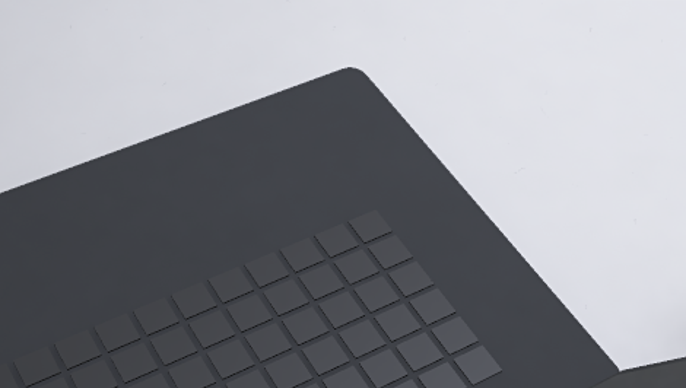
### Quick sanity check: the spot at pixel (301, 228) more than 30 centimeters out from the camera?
Yes.

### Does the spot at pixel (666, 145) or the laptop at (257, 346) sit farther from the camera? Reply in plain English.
For the spot at pixel (666, 145) versus the laptop at (257, 346), the deeper object is the spot at pixel (666, 145).

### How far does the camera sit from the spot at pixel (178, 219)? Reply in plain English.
The camera depth at the spot at pixel (178, 219) is 66 centimeters.

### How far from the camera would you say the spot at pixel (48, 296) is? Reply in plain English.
From where the picture was taken, the spot at pixel (48, 296) is about 62 centimeters away.

